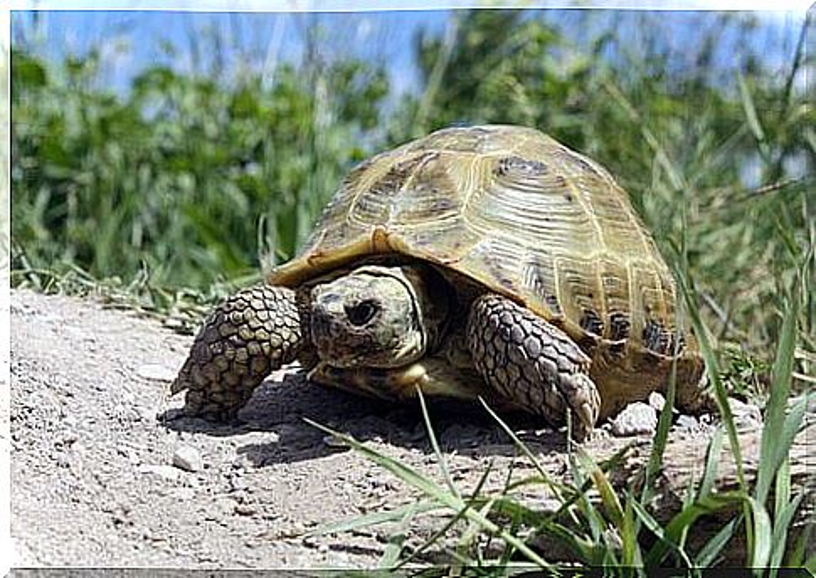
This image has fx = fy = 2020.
Regardless of how they appear in the image, the bigger of the small rock @ [635, 420] and the tortoise @ [465, 291] is the tortoise.
The distance between the lens and the tortoise @ [465, 291] is 80.4 cm.
